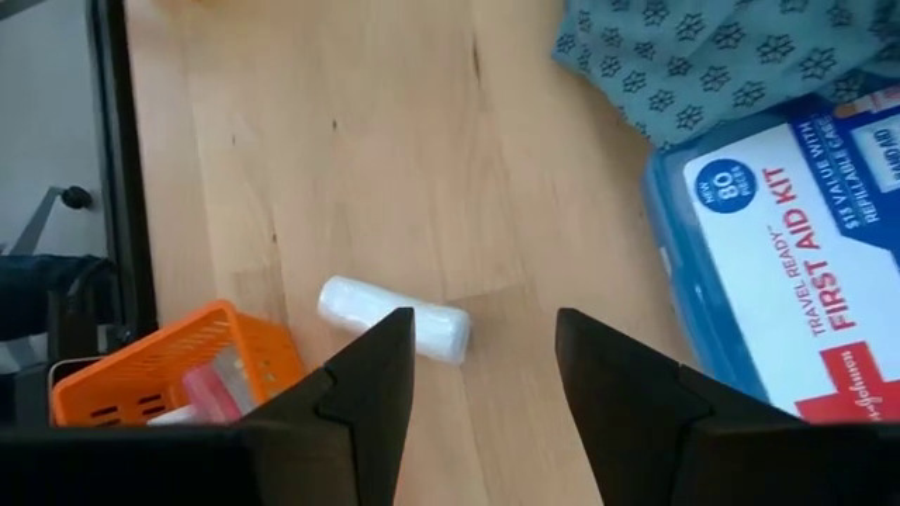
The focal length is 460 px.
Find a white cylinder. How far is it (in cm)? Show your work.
Position in the image: (357, 302)
Edges: (319, 298), (468, 340)
Apparent size = √((468 - 319)² + (340 - 298)²) = 155 px
Physical size ≈ 8.0 cm
Depth = focal length × physical size / apparent size = 460 × 8.0 / 155 = 23.7 cm
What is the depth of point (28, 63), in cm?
145.2
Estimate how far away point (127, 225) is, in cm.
29.5
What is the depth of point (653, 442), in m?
0.07
